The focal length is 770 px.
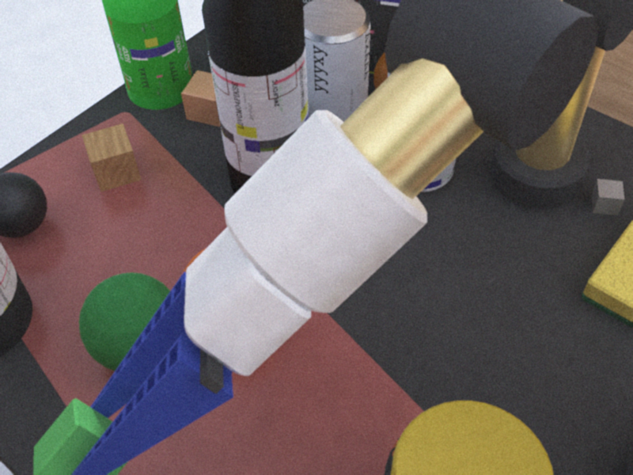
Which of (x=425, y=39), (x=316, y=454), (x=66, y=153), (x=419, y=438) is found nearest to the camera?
(x=425, y=39)

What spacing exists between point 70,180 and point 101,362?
0.231 meters

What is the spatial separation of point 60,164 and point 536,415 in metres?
0.483

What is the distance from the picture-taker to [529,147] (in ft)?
2.157

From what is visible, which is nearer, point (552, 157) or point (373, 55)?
point (552, 157)

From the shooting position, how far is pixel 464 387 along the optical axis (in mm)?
579

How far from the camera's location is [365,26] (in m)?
0.663

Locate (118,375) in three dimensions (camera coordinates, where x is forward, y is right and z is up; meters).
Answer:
(0.414, -0.107, -0.074)

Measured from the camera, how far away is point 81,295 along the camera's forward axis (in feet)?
2.096

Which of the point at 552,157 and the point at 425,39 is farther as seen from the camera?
the point at 552,157

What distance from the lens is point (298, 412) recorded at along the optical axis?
56.8 cm

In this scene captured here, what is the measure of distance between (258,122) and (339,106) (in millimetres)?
119

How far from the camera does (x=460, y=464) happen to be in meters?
0.395

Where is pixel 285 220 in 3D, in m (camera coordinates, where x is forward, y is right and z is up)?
(0.333, -0.014, 0.007)

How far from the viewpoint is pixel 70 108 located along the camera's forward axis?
1934 millimetres

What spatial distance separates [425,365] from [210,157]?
0.961 ft

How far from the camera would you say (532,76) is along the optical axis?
305mm
